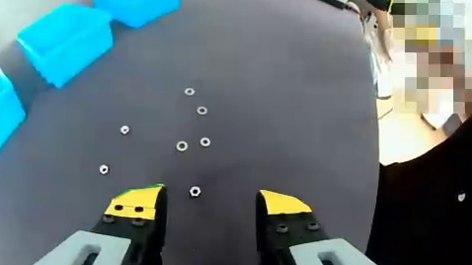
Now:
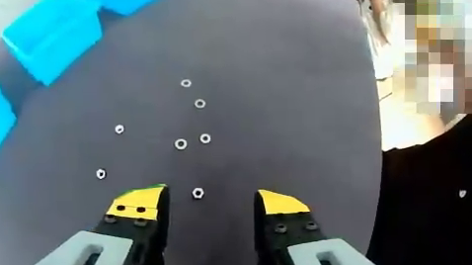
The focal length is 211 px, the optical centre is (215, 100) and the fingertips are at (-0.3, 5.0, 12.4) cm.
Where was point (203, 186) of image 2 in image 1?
[200, 185]
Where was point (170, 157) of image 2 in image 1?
[171, 158]
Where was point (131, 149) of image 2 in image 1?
[135, 149]
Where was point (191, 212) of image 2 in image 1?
[188, 211]
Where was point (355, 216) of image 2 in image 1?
[354, 218]
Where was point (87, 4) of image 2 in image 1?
[100, 14]
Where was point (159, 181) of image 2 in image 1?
[157, 181]
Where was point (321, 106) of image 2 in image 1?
[319, 115]
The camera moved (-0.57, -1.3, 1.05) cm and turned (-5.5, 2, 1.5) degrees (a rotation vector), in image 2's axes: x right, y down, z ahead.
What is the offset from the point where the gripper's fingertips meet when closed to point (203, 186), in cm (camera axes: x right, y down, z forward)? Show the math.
Same point in image 1: (200, 185)
Lens distortion: small
Corrected for the turn = (200, 185) rotated by (5.5, -2, -1.5) degrees = (195, 163)
Disparity in y = 163 - 186 = -23 px
Pixels from centre = 163 - 100 = 63 px
Depth = (focal length · move down - pixels from centre · move ahead) / disparity = (211 · (-1.3) - 63 · 1.05) / (-23) = (-274.3 - 66.15) / (-23) = -340.45 / (-23) = 14.8 cm
Right of the camera ≈ -0.9 cm
Down from the camera ≈ 6.4 cm
Offset = (right, down, depth) - fingertips = (-0.9, 6.4, 14.8) - (-0.3, 5.0, 12.4) = (-0.6, 1.4, 2.4) cm
Would closing now pinch that exact spot? no
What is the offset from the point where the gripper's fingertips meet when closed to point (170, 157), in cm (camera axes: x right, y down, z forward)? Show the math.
Same point in image 1: (171, 158)
Lens distortion: small
Corrected for the turn = (171, 158) rotated by (5.5, -2, -1.5) degrees = (166, 138)
Disparity in y = 138 - 157 = -19 px
Pixels from centre = 138 - 100 = 38 px
Depth = (focal length · move down - pixels from centre · move ahead) / disparity = (211 · (-1.3) - 38 · 1.05) / (-19) = (-274.3 - 39.9) / (-19) = -314.2 / (-19) = 16.5 cm
Right of the camera ≈ -3.7 cm
Down from the camera ≈ 4.7 cm
Offset = (right, down, depth) - fingertips = (-3.7, 4.7, 16.5) - (-0.3, 5.0, 12.4) = (-3.4, -0.3, 4.1) cm
Would closing now pinch that exact spot? no
